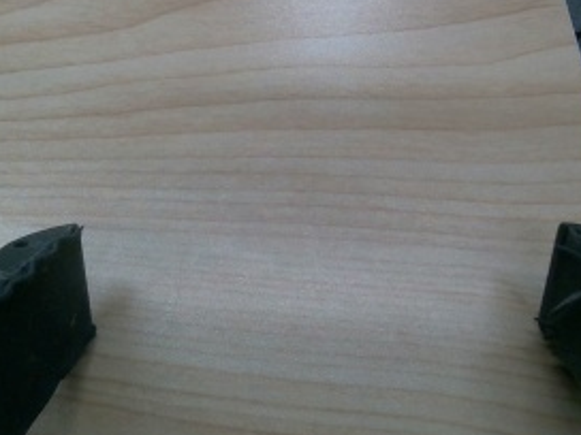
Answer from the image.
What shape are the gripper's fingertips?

Blocky and blunt-ended

Determine the distance from pixel (340, 361) to the bare tabletop seen at (272, 169). Measure in inches.

2.4 inches.

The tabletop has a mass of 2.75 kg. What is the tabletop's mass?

2.75 kg

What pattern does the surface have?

It has a wood-grain pattern of wavy lines running roughly across the view.

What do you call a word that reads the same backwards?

A palindrome

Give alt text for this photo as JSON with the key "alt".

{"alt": "Wrist camera view of an empty pale surface between two dark gripper fingers"}

